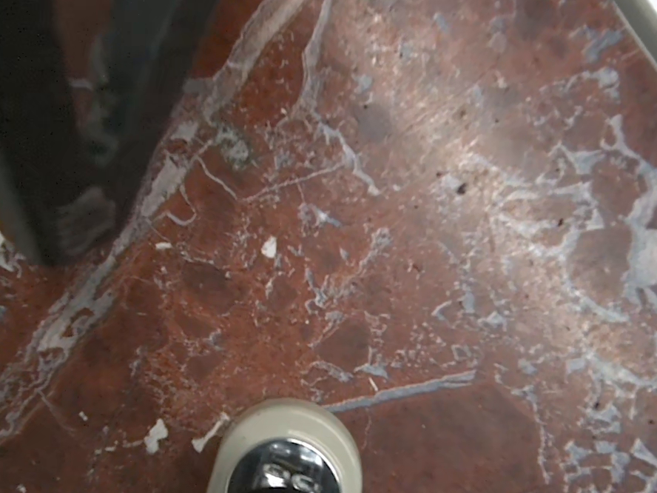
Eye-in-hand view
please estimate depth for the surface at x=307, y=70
5.1 in.

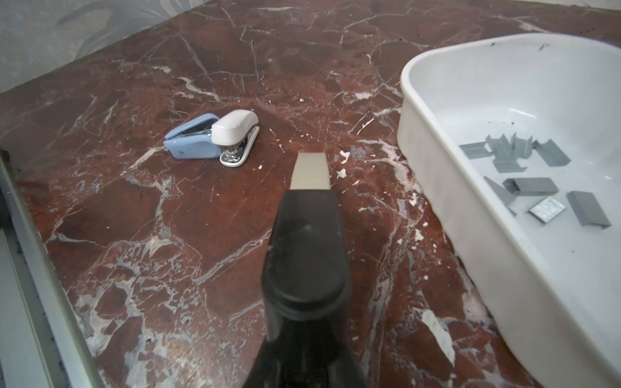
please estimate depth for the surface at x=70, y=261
7.4 in.

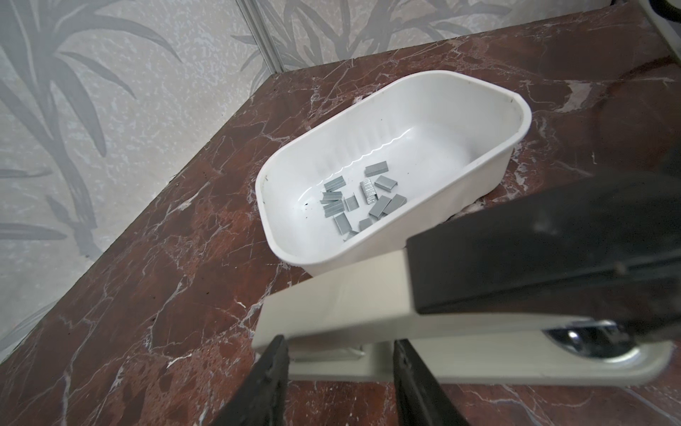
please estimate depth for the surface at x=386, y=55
19.8 in.

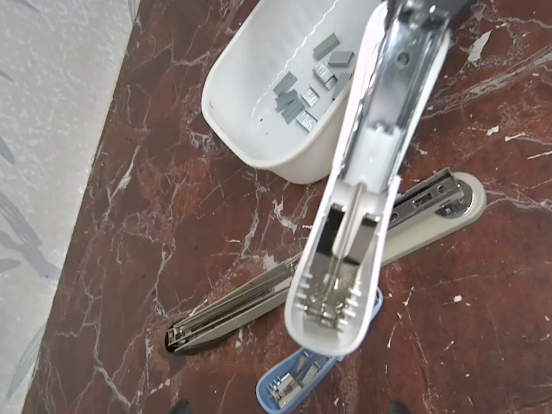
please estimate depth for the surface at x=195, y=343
12.7 in.

